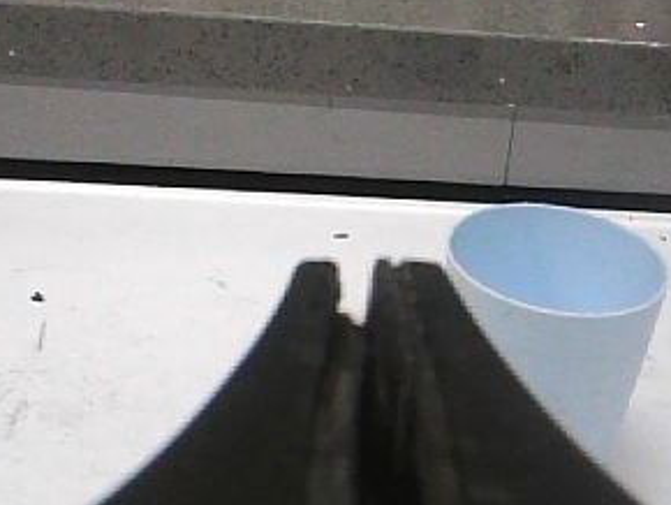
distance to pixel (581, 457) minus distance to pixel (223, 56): -47.9 cm
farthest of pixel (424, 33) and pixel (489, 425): pixel (424, 33)
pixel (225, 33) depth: 55.8 cm
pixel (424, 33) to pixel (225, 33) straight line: 10.0 cm
